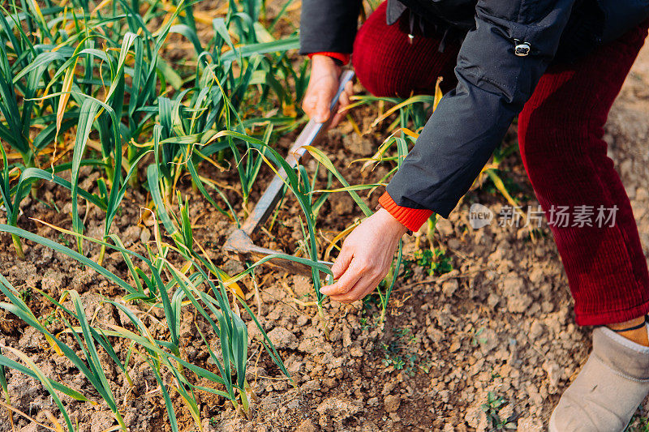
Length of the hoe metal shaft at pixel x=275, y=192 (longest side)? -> The physical length of the hoe metal shaft at pixel x=275, y=192 comes to roughly 0.37 m.
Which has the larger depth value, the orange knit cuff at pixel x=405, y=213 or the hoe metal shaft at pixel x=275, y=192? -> Between the orange knit cuff at pixel x=405, y=213 and the hoe metal shaft at pixel x=275, y=192, the more distant from the lens is the hoe metal shaft.
